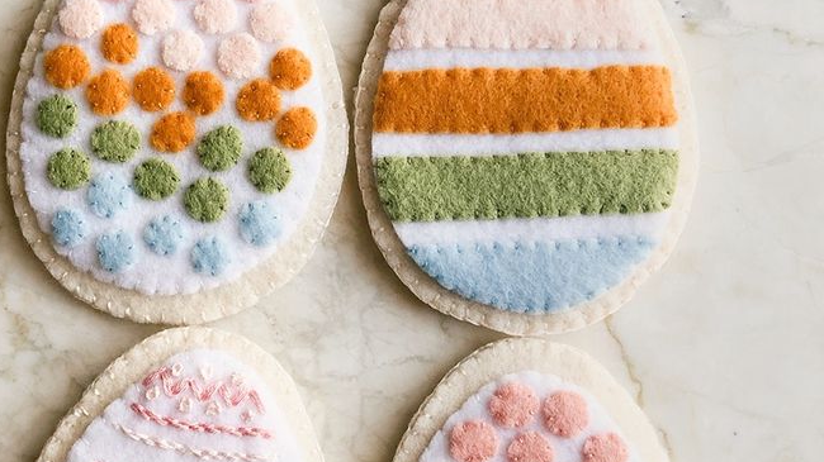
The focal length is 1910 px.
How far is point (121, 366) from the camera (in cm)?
40.1
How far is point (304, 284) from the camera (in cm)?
40.9
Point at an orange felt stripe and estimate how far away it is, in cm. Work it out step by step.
Pixel: (525, 99)
Edges: (374, 101), (673, 99)
Size in pixels = √((673 − 374)² + (101 − 99)²) = 299 px
Actual size ≈ 6.3 cm
Distance = focal length × actual size ÷ size in pixels = 1910 × 6.3 ÷ 299 = 40.2 cm
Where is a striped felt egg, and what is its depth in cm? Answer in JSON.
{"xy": [525, 118], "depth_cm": 40.2}
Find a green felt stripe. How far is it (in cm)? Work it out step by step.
Pixel: (525, 184)
Edges: (379, 186), (676, 179)
Size in pixels = √((676 − 379)² + (186 − 179)²) = 297 px
Actual size ≈ 6.2 cm
Distance = focal length × actual size ÷ size in pixels = 1910 × 6.2 ÷ 297 = 39.9 cm
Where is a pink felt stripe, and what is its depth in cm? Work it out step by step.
Pixel: (520, 22)
Edges: (396, 22), (645, 24)
Size in pixels = √((645 − 396)² + (24 − 22)²) = 249 px
Actual size ≈ 5.3 cm
Distance = focal length × actual size ÷ size in pixels = 1910 × 5.3 ÷ 249 = 40.7 cm
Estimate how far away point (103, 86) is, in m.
0.402
